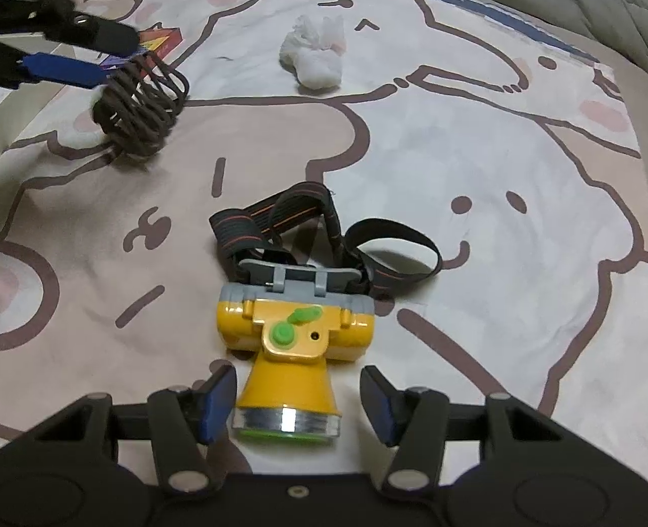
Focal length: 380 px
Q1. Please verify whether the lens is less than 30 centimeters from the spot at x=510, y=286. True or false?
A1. true

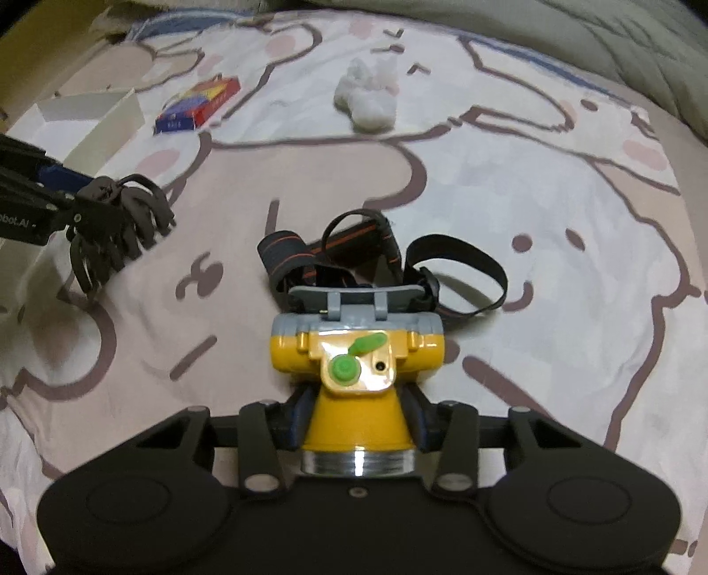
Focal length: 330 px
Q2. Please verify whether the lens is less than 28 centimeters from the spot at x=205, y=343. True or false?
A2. true

